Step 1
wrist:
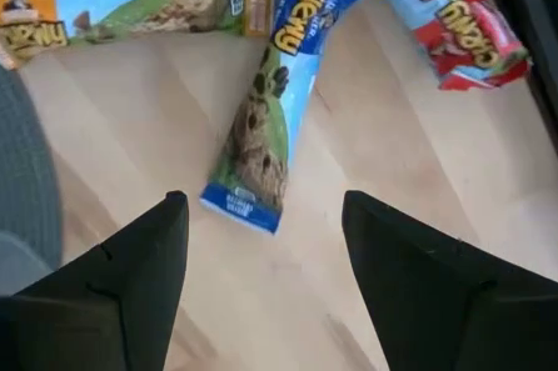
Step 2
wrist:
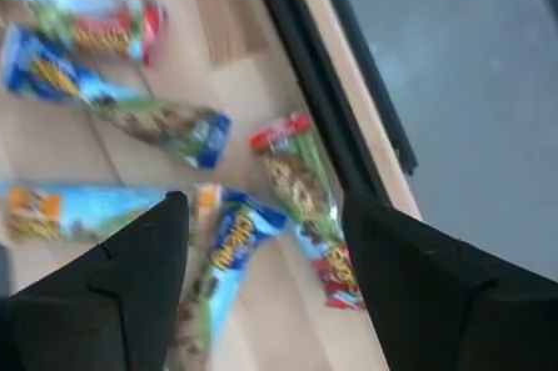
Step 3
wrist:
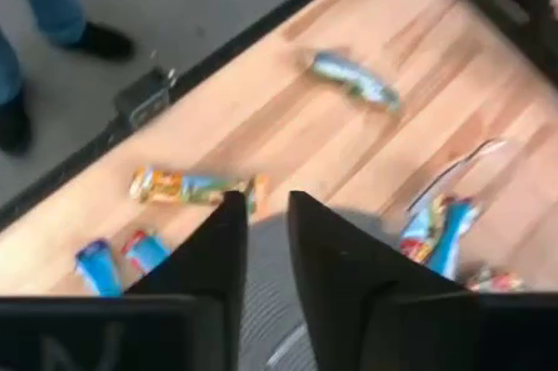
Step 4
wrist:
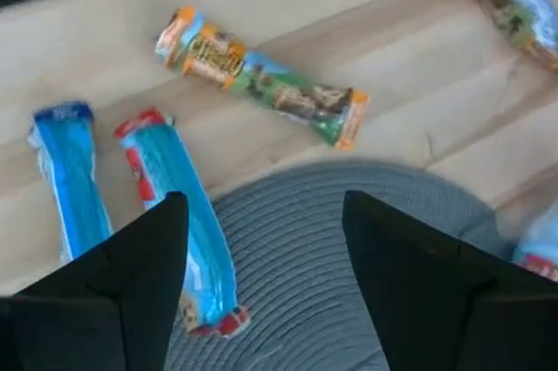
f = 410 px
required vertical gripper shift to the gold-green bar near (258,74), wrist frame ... up: 10 mm
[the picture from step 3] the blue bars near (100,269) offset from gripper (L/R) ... left: 134 mm
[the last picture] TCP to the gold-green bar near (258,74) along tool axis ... 136 mm
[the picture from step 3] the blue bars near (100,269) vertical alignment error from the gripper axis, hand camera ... down: 180 mm
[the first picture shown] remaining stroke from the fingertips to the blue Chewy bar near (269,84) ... 71 mm
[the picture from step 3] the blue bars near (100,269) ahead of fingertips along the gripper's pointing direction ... 207 mm
